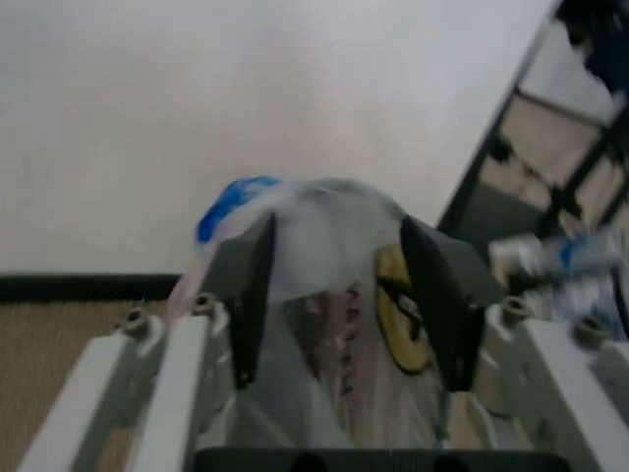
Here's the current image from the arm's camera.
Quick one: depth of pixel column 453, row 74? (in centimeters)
57.1
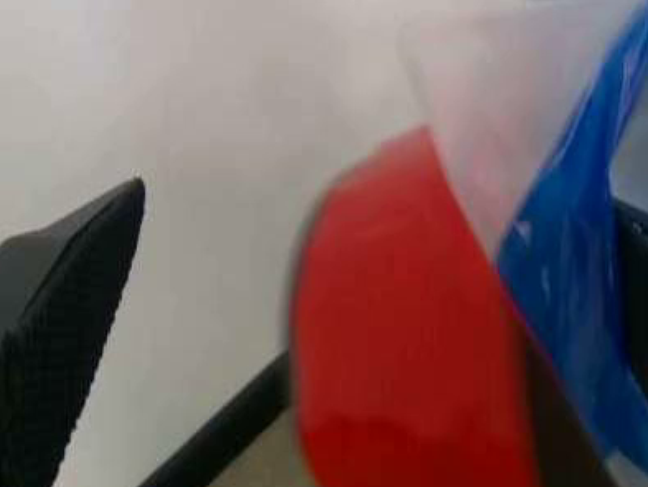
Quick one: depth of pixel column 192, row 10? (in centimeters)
37.8
